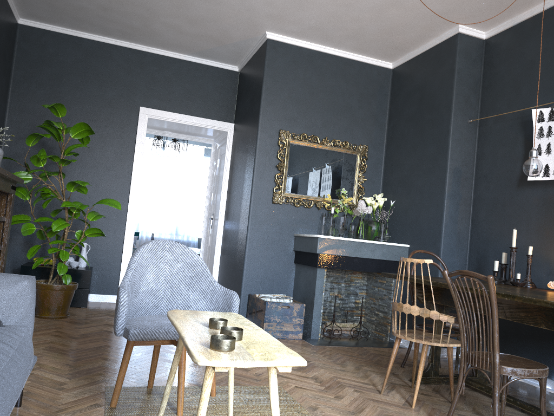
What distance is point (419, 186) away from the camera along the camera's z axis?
4723mm

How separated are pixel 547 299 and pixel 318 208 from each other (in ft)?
9.84

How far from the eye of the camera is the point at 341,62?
524 cm

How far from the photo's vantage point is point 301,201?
5.02 meters

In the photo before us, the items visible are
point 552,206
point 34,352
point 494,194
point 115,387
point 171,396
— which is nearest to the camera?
point 115,387

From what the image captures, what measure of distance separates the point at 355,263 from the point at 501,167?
1.54 meters

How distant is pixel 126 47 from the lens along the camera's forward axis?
559cm

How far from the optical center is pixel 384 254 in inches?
184

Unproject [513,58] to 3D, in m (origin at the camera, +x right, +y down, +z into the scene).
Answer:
(2.05, -1.35, 4.14)

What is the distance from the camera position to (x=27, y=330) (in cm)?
199

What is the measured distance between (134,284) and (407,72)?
3918mm

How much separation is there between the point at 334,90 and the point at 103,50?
8.84ft

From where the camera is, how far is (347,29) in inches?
185

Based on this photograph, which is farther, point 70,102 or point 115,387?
point 70,102

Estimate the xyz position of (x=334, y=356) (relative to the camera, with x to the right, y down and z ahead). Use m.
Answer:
(0.46, 1.13, 3.84)

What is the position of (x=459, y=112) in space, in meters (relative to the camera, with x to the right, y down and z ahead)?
(1.67, -0.94, 4.40)

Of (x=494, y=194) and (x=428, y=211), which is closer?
(x=494, y=194)

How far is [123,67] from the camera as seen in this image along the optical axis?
557 centimetres

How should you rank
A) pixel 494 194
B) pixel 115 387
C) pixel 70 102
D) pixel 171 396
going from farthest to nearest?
pixel 70 102 > pixel 494 194 > pixel 171 396 > pixel 115 387

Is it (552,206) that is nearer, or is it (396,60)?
(552,206)

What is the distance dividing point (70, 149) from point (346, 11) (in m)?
2.80

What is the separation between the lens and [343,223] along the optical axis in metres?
4.95

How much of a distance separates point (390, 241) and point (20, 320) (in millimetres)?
3795
